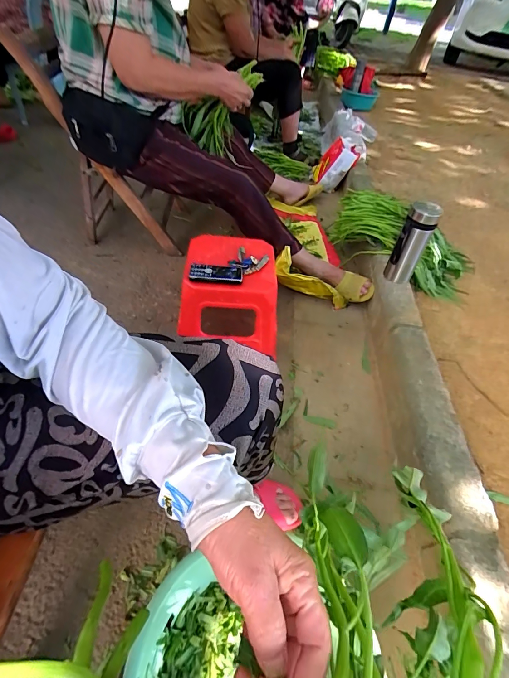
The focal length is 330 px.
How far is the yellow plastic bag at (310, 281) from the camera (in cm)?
108.7
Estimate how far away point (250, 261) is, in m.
0.818
